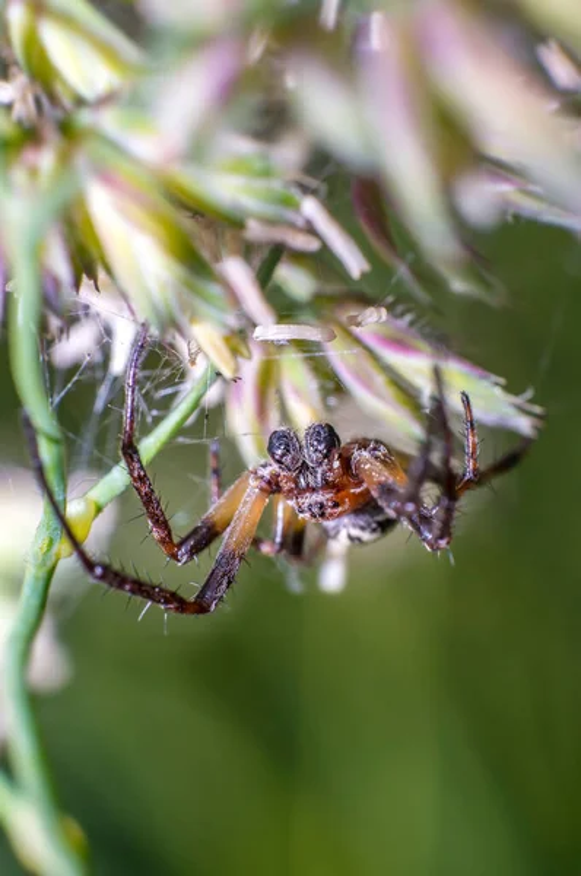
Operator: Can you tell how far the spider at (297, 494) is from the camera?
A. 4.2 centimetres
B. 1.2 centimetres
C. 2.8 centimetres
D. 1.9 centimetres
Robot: A
